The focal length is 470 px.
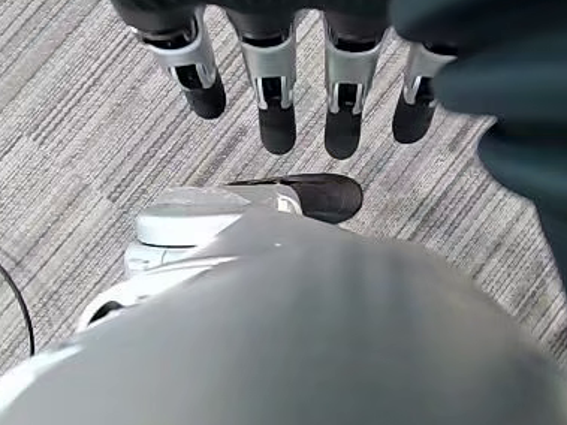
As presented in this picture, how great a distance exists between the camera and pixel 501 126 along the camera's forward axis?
6.3cm

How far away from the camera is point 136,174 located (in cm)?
52.5

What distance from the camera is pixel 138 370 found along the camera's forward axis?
11.3cm

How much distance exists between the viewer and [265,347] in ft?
0.366

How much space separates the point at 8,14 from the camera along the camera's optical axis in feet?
1.771

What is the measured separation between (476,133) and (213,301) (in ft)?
1.514

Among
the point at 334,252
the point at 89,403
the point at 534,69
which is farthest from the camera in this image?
the point at 334,252

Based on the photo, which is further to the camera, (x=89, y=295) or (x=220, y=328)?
(x=89, y=295)

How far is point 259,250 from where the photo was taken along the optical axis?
0.210m

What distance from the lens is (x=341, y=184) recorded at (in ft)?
1.647

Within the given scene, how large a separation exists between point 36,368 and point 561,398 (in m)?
0.128

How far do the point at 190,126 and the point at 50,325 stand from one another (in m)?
0.263

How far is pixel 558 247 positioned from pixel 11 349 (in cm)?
58.5

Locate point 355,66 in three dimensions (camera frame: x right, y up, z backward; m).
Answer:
(0.018, 0.037, -0.117)

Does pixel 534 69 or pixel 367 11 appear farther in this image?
pixel 367 11

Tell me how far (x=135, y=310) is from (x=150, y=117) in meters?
0.420

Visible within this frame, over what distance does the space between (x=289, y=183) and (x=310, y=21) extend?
0.186m

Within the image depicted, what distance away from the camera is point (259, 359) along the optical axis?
10.8 cm

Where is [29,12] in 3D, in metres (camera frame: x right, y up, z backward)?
(-0.275, 0.217, -0.538)

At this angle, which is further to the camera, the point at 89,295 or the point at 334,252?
the point at 89,295

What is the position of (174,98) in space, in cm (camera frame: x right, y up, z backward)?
(-11.9, 12.5, -52.6)

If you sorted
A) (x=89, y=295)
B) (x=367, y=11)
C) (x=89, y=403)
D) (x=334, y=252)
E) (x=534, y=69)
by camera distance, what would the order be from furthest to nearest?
(x=89, y=295) → (x=334, y=252) → (x=89, y=403) → (x=367, y=11) → (x=534, y=69)

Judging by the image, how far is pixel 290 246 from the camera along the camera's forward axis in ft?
0.633
